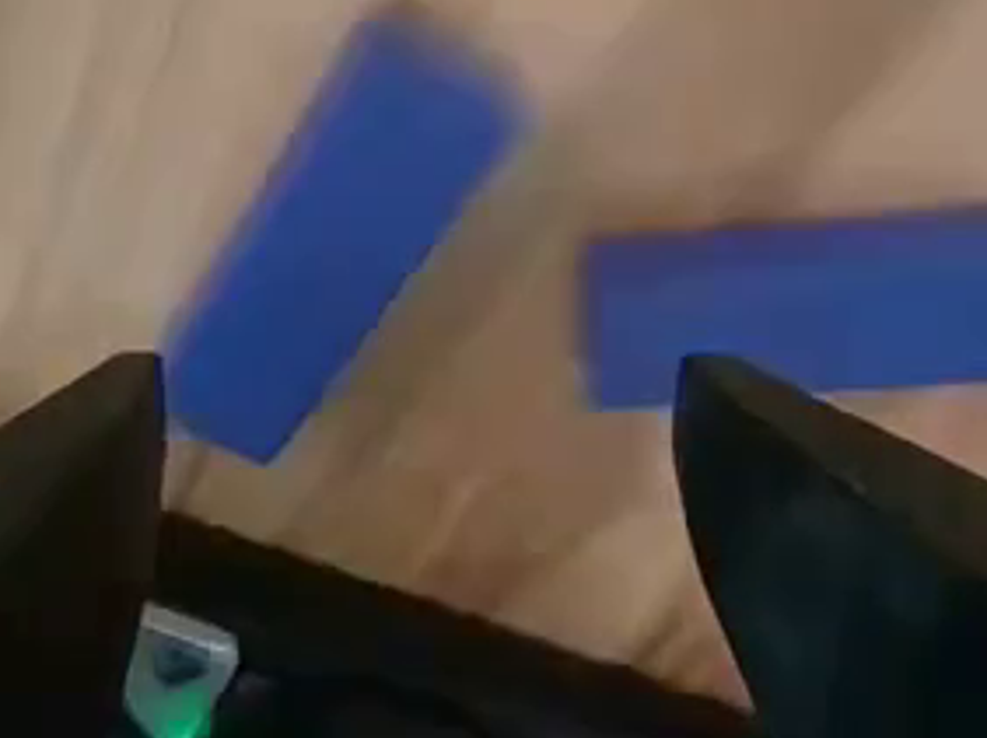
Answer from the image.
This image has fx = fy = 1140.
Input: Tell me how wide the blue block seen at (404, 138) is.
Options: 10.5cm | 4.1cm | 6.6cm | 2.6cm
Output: 2.6cm
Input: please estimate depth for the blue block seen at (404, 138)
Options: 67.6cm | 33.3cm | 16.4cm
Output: 16.4cm
